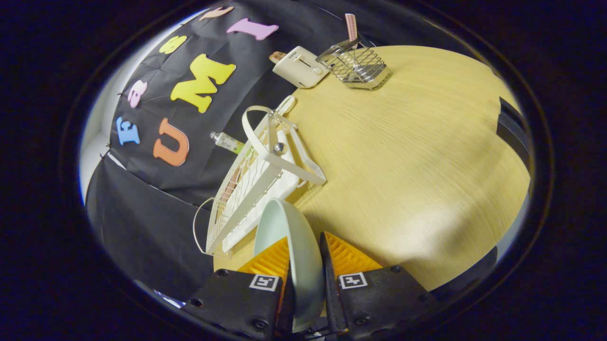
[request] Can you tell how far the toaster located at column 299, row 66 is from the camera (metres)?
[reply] 0.354 m
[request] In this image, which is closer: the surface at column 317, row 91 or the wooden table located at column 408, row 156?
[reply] the wooden table located at column 408, row 156
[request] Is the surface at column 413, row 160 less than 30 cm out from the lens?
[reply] yep
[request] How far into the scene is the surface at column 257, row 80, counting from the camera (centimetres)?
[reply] 60.2 cm
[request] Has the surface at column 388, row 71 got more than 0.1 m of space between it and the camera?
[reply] yep
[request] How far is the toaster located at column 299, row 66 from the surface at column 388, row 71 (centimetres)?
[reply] 31.2 cm
